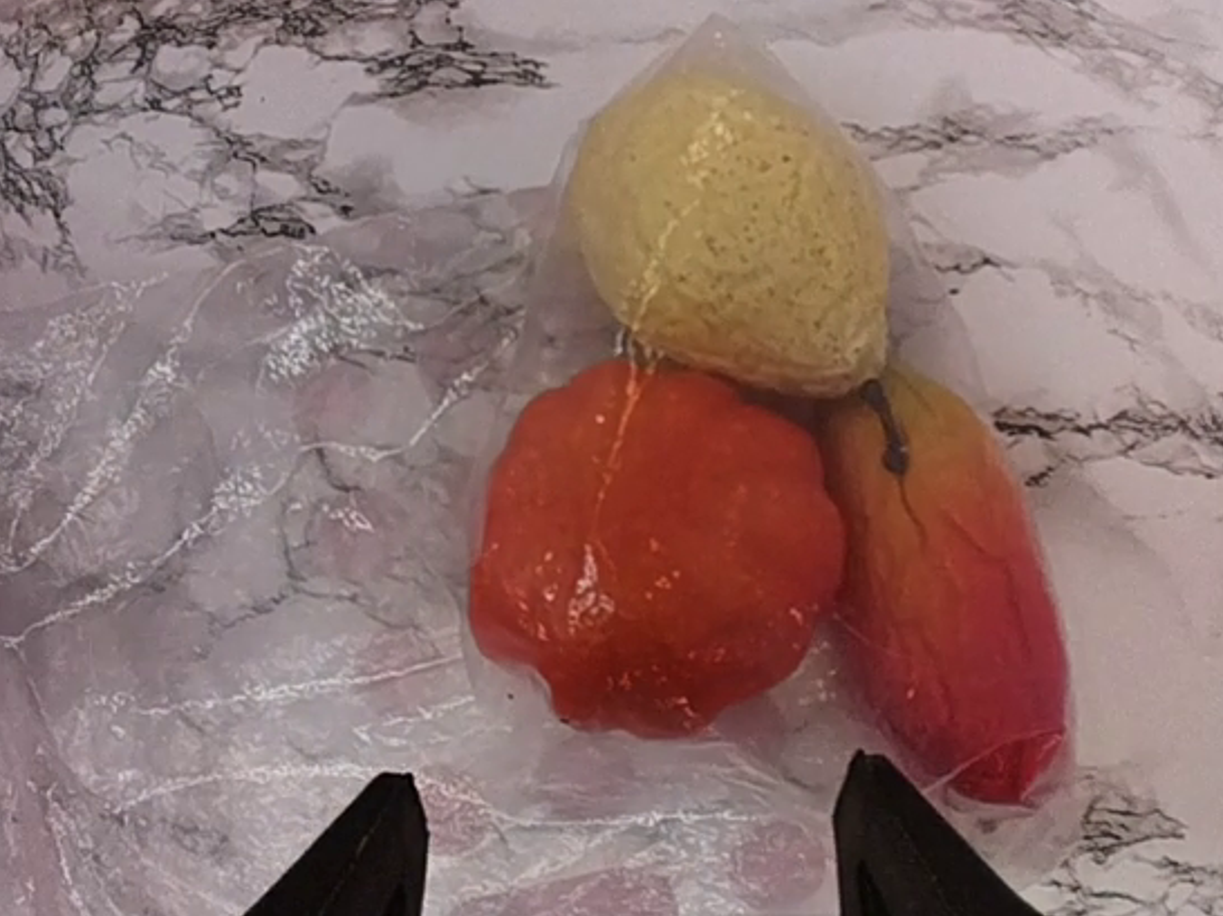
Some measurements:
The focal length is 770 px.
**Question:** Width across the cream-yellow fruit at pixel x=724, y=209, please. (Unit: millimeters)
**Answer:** 76 millimeters

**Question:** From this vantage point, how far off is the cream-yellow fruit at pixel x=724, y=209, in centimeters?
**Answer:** 14.5 centimeters

